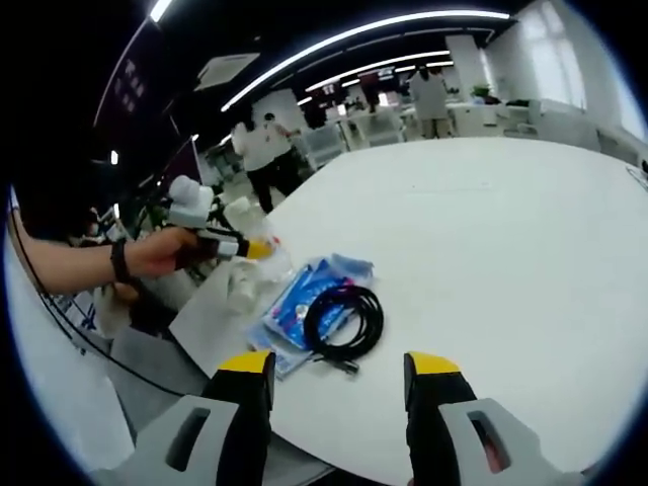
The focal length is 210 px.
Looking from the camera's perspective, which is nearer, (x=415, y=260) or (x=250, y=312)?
(x=415, y=260)

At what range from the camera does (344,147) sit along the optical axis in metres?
2.594

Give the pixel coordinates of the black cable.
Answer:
(344, 320)

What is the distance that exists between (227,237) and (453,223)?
0.402 metres

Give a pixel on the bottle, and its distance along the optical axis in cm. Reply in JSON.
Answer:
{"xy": [241, 290], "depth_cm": 35.8}

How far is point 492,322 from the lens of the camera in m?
0.199

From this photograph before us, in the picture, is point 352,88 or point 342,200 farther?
point 352,88

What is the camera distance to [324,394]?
0.706ft

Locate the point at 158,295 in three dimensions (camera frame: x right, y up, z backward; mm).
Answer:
(-1343, -325, -1216)

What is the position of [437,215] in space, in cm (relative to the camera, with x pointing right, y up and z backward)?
(21.6, 7.8, -40.4)

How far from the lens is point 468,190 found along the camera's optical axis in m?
0.432

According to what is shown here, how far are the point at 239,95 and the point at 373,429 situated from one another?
5.313 m

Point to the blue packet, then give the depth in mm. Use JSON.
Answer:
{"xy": [294, 307], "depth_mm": 308}

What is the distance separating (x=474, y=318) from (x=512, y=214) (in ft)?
0.863

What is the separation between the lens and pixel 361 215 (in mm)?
509

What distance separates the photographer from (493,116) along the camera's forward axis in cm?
198.8

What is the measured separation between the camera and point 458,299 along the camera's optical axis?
0.248m

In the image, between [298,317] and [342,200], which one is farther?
[342,200]

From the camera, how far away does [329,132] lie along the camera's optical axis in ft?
8.092

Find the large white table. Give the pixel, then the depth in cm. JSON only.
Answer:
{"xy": [486, 233], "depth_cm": 31.2}

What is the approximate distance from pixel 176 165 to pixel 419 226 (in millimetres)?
801
